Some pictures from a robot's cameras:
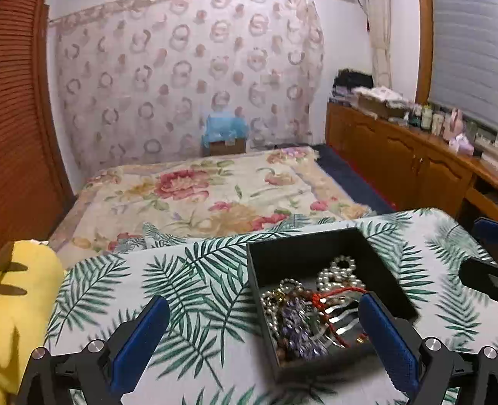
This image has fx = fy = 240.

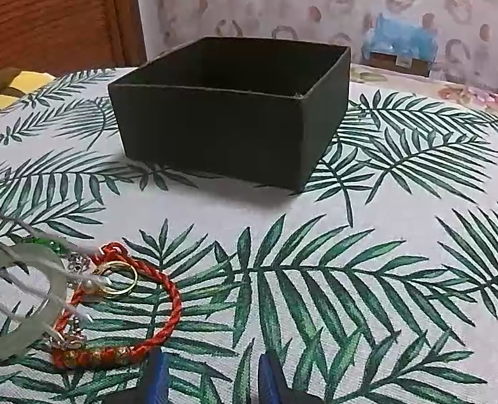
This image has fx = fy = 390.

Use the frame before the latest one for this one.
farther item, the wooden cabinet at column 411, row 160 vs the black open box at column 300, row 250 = the wooden cabinet
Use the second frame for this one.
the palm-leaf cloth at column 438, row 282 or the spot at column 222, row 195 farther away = the spot at column 222, row 195
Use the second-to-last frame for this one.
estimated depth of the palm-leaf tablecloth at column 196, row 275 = 26 centimeters
